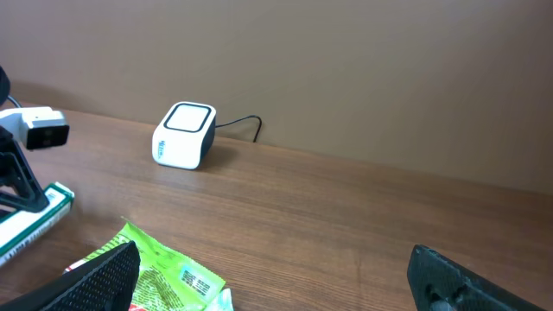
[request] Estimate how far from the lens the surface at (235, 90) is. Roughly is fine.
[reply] 0.61 m, roughly.
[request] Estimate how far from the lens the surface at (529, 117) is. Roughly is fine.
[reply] 0.53 m, roughly.
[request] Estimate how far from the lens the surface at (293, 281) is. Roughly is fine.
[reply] 0.31 m, roughly.
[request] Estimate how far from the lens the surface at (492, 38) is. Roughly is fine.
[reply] 0.49 m, roughly.
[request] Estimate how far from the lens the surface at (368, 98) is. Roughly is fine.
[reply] 0.56 m, roughly.
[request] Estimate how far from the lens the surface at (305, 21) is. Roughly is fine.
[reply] 0.53 m, roughly.
